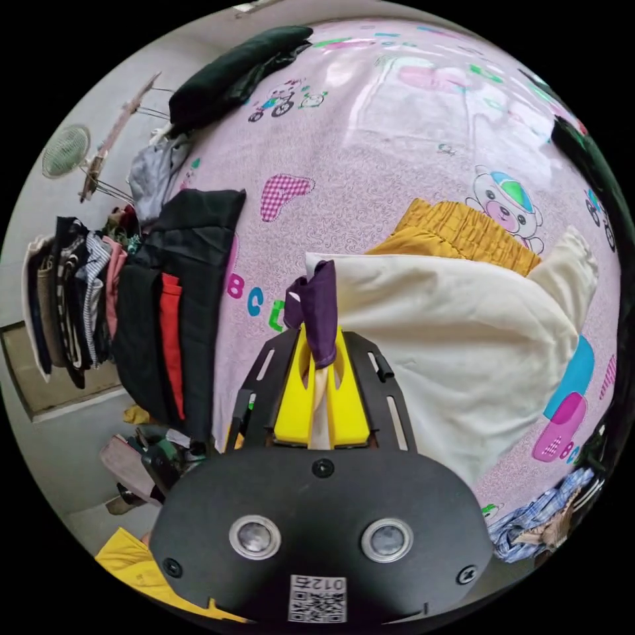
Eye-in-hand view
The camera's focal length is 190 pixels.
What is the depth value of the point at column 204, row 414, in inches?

13.1 inches

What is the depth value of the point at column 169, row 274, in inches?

11.0 inches

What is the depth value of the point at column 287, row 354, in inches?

3.6 inches

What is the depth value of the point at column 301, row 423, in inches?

2.5 inches

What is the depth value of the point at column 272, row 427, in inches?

2.4 inches

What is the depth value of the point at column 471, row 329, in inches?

4.8 inches

